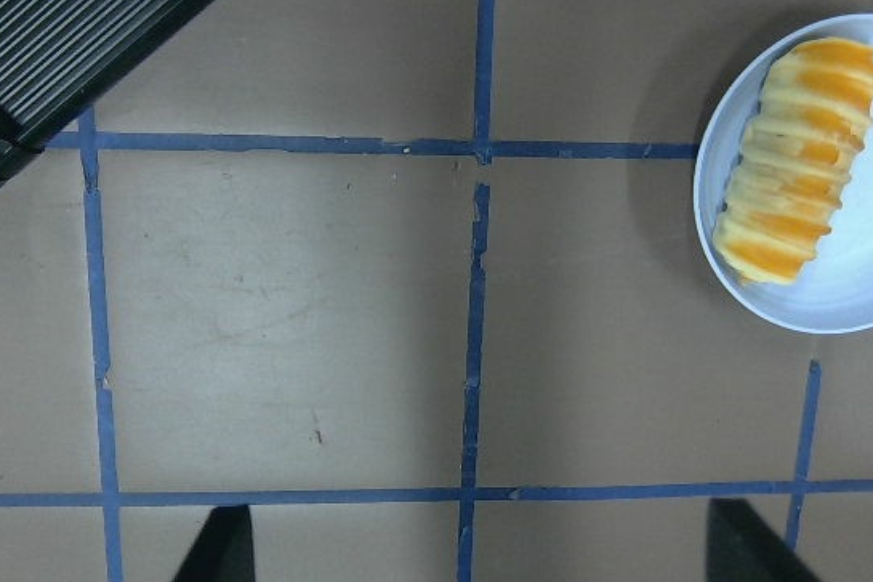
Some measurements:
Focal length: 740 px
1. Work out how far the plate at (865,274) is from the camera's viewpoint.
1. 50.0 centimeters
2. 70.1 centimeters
1
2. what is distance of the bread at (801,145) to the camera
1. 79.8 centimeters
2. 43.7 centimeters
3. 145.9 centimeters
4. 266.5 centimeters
2
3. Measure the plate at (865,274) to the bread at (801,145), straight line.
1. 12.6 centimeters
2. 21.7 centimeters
1
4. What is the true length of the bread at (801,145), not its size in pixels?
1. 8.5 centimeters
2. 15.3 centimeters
2
